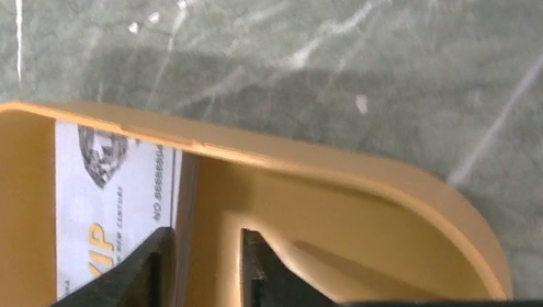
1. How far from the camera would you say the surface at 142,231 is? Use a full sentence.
Measured from the camera, the surface at 142,231 is 15.3 centimeters away.
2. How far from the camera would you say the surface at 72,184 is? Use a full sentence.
Measured from the camera, the surface at 72,184 is 16.5 centimeters away.
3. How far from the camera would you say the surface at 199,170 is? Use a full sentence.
Measured from the camera, the surface at 199,170 is 17.2 centimeters away.
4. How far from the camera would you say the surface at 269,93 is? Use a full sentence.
Measured from the camera, the surface at 269,93 is 16.1 centimeters away.
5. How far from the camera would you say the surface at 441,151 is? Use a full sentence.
Measured from the camera, the surface at 441,151 is 14.0 centimeters away.
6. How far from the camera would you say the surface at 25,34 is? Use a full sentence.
Measured from the camera, the surface at 25,34 is 20.9 centimeters away.
